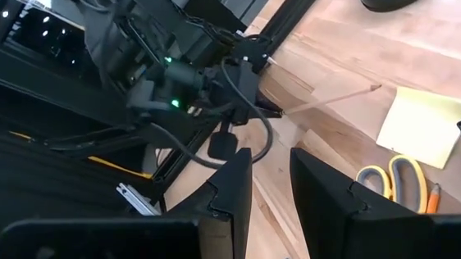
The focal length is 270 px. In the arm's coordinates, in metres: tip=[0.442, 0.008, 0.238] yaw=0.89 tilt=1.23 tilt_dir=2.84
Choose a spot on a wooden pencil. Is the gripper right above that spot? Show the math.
Wooden pencil: pixel (330, 100)
Spot straight below the gripper: (458, 253)
Offset right in the picture ≈ -0.071 m
Offset up in the picture ≈ 0.227 m
Picture right, in the arm's axes = (cos(yaw), sin(yaw)) = (cos(0.89), sin(0.89)) = (0.629, 0.777)
Picture up, in the arm's axes = (-sin(yaw), cos(yaw)) = (-0.777, 0.629)
Move = offset right * picture right + offset up * picture up = -0.071 * (0.629, 0.777) + 0.227 * (-0.777, 0.629) = (-0.221, 0.088) m
New position = tip + move = (0.442, 0.008) + (-0.221, 0.088) = (0.221, 0.096) m
Distance to move = sqrt((-0.221)^2 + 0.088^2) = 0.238 m
Lined up (within 0.02 m)? 0.238 >= 0.02, so no
